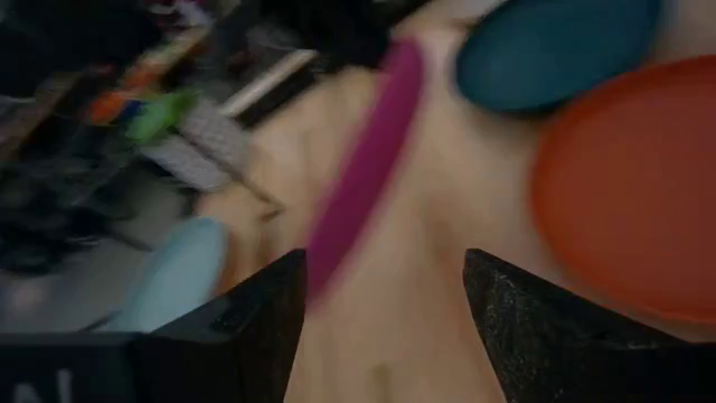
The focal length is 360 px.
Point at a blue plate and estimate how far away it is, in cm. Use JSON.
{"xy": [548, 46], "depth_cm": 37.5}
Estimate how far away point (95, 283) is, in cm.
287.3
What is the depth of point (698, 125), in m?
0.248
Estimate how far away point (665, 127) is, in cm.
26.0
